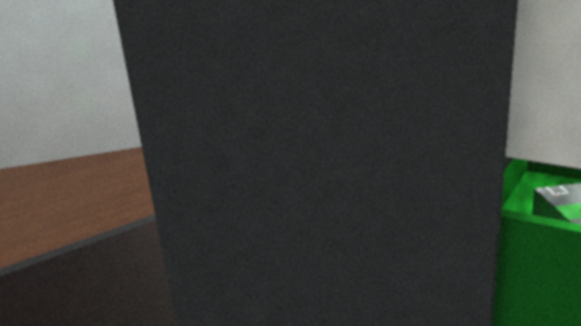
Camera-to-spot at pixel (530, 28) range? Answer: The depth is 10.3 inches.
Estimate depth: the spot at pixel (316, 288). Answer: About 15.2 inches from the camera.
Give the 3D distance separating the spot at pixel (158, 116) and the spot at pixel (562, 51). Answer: About 10.2 inches, straight-line.
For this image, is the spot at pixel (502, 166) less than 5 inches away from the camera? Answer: no
